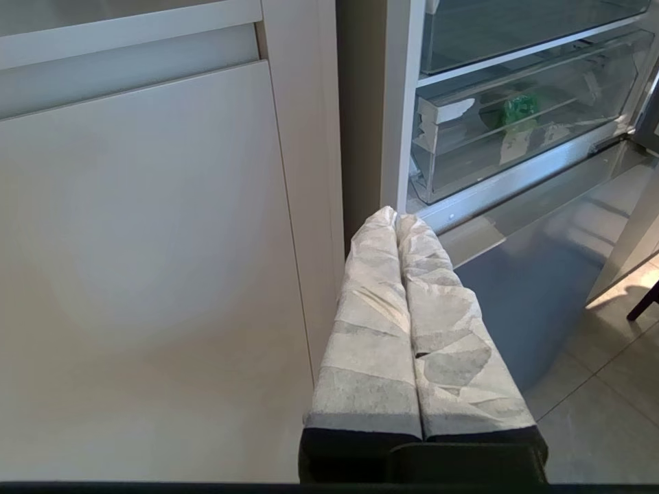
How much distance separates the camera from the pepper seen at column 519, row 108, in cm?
61 centimeters
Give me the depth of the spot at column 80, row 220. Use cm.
38 centimeters
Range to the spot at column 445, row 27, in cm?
49 centimeters
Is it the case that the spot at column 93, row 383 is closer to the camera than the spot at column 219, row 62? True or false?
false
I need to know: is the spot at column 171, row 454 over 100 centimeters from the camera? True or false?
false
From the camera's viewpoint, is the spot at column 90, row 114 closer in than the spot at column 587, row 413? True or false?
true
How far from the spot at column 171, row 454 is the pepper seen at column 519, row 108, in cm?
68 centimeters
